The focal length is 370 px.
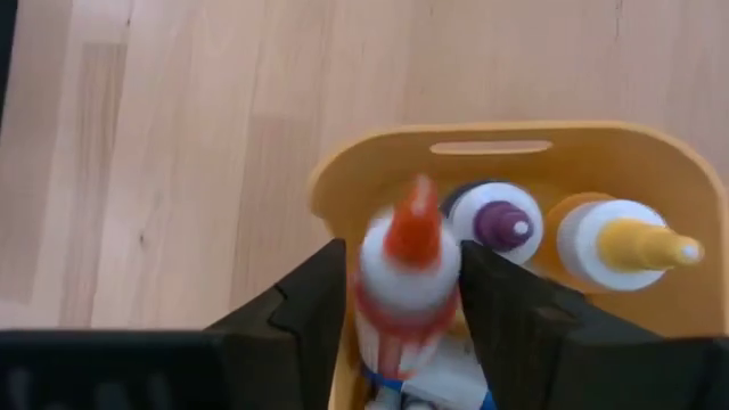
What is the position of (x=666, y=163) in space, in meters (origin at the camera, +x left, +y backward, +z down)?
(-0.110, -0.133, -0.015)

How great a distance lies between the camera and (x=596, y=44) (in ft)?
0.672

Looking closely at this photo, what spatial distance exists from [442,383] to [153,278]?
0.612ft

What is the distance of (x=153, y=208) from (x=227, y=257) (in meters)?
0.061

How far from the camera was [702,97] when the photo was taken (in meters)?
0.195

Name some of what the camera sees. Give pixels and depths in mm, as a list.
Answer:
- yellow tray (341, 171): 156 mm
- red-tipped food coloring bottle (407, 256): 92 mm

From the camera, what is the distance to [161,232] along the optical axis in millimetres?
237

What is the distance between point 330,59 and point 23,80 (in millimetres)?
223

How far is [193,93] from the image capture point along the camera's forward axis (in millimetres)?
240

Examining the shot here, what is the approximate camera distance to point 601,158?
0.150 meters

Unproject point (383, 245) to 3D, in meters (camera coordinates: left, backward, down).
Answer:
(-0.005, -0.096, 0.011)

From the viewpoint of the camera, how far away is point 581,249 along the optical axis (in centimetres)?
11.4

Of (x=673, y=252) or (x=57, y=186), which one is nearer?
(x=673, y=252)

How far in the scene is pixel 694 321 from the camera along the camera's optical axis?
13.2 centimetres

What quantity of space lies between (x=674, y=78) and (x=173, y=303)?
0.317 m

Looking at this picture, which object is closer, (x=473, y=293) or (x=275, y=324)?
(x=275, y=324)

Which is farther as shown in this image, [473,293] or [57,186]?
[57,186]

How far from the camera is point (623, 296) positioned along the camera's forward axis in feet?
0.539
